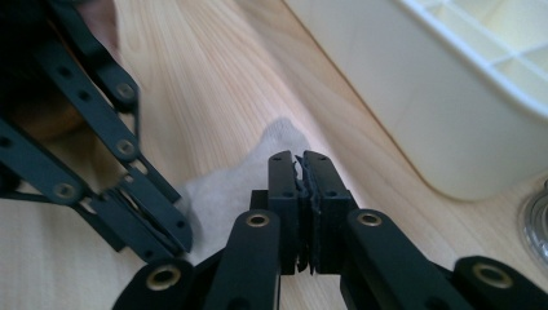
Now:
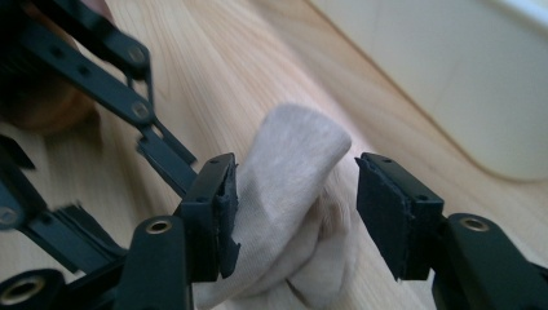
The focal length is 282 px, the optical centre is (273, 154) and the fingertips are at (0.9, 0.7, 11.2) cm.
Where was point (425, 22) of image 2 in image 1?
[391, 52]
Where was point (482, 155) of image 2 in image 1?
[431, 175]
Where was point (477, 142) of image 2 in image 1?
[427, 163]
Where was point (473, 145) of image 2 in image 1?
[424, 165]
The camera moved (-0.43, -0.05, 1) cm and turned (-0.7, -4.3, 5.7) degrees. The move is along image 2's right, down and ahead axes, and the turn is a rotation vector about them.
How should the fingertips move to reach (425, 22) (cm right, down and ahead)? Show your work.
Same point in image 1: (391, 52)
Lens distortion: small
Corrected for the turn = (391, 52) rotated by (0.7, 4.3, -5.7) degrees = (406, 32)
Parallax in x = 406 − 425 = -19 px
Pixels from centre = 406 − 273 = 133 px
Depth = (focal length × move right − pixels from centre × move ahead) ÷ parallax = (282 × (-0.43) − 133 × 1) ÷ (-19) = (-121.26 − 133) ÷ (-19) = -254.26 ÷ (-19) = 13.4 cm
Right of the camera = (x − centre x) × depth ÷ focal length = (425 − 273) × 13.4 ÷ 282 = 7.2 cm
Down from the camera = (y − centre y) × depth ÷ focal length = (22 − 154) × 13.4 ÷ 282 = -6.3 cm
Offset = (right, down, depth) − fingertips = (7.2, -6.3, 13.4) − (0.9, 0.7, 11.2) = (6.3, -7.0, 2.2) cm
Between the fingers? no
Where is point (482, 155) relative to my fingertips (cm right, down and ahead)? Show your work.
Same point in image 1: (431, 175)
Lens distortion: small
Corrected for the turn = (431, 175) rotated by (0.7, 4.3, -5.7) degrees = (461, 155)
Parallax in x = 461 − 482 = -21 px
Pixels from centre = 461 − 273 = 188 px
Depth = (focal length × move right − pixels from centre × move ahead) ÷ parallax = (282 × (-0.43) − 188 × 1) ÷ (-21) = (-121.26 − 188) ÷ (-21) = -309.26 ÷ (-21) = 14.7 cm
Right of the camera = (x − centre x) × depth ÷ focal length = (482 − 273) × 14.7 ÷ 282 = 10.9 cm
Down from the camera = (y − centre y) × depth ÷ focal length = (155 − 154) × 14.7 ÷ 282 = 0.1 cm
Offset = (right, down, depth) − fingertips = (10.9, 0.1, 14.7) − (0.9, 0.7, 11.2) = (10.0, -0.6, 3.5) cm
Between the fingers? no
